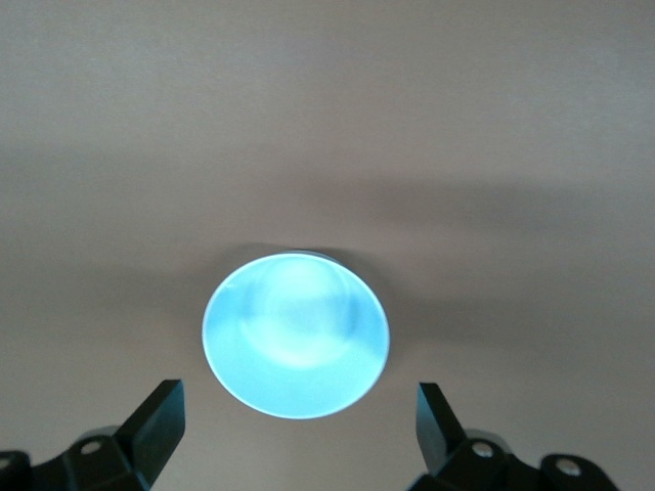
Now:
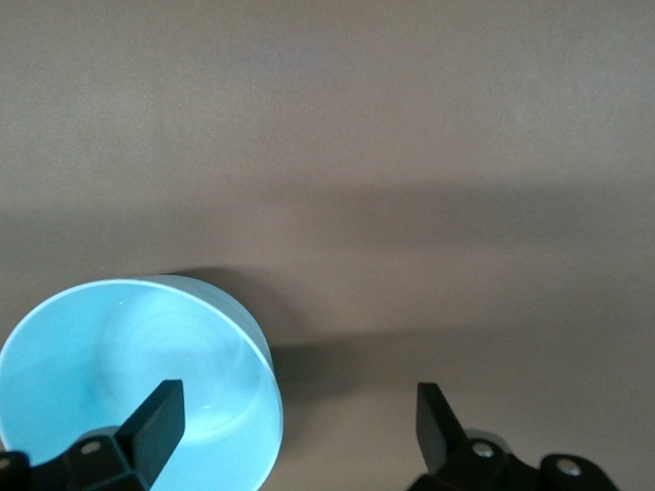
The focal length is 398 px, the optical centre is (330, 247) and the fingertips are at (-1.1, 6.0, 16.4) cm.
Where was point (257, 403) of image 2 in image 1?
[351, 343]
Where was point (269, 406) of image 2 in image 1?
[365, 345]
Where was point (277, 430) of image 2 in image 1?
[379, 359]
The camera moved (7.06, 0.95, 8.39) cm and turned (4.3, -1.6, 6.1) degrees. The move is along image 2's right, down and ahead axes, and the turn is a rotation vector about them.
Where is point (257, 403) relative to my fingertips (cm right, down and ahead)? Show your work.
Same point in image 1: (351, 343)
Lens distortion: small
With the camera's turn undone = (351, 343) rotated by (-4.3, 1.6, -6.1) degrees = (375, 372)
Parallax in x = 375 - 257 = 118 px
Pixels from centre = 375 - 330 = 45 px
Depth = (focal length × move right - pixels from centre × move ahead) / parallax = (398 × 7.06 - 45 × 8.39) / 118 = (2809.88 - 377.55) / 118 = 2432.33 / 118 = 20.6 cm
Right of the camera = (x - centre x) × depth / focal length = (257 - 330) × 20.6 / 398 = -3.8 cm
Down from the camera = (y - centre y) × depth / focal length = (403 - 247) × 20.6 / 398 = 8.1 cm
Offset = (right, down, depth) - fingertips = (-3.8, 8.1, 20.6) - (-1.1, 6.0, 16.4) = (-2.7, 2.1, 4.2) cm
Would closing now pinch that exact spot? no
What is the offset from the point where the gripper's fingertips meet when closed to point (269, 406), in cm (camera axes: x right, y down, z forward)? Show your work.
Same point in image 1: (365, 345)
Lens distortion: small
With the camera's turn undone = (365, 345) rotated by (-4.3, 1.6, -6.1) degrees = (389, 373)
Parallax in x = 389 - 269 = 120 px
Pixels from centre = 389 - 330 = 59 px
Depth = (focal length × move right - pixels from centre × move ahead) / parallax = (398 × 7.06 - 59 × 8.39) / 120 = (2809.88 - 495.01) / 120 = 2314.87 / 120 = 19.3 cm
Right of the camera = (x - centre x) × depth / focal length = (269 - 330) × 19.3 / 398 = -3.0 cm
Down from the camera = (y - centre y) × depth / focal length = (406 - 247) × 19.3 / 398 = 7.7 cm
Offset = (right, down, depth) - fingertips = (-3.0, 7.7, 19.3) - (-1.1, 6.0, 16.4) = (-1.9, 1.7, 2.9) cm
Would closing now pinch that exact spot? no
